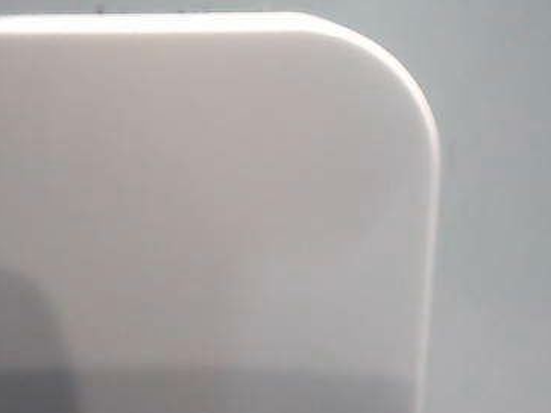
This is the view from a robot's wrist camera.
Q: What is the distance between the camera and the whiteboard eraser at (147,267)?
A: 8.1 centimetres
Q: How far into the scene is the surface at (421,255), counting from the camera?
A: 8.4 centimetres
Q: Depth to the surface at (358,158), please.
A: 8.0 centimetres
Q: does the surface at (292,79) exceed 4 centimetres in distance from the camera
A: yes
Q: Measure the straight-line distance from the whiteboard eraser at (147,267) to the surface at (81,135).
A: 1.7 centimetres
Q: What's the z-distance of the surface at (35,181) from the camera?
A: 7.6 centimetres
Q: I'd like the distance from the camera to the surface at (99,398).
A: 8.5 centimetres
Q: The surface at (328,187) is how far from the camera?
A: 8.0 centimetres
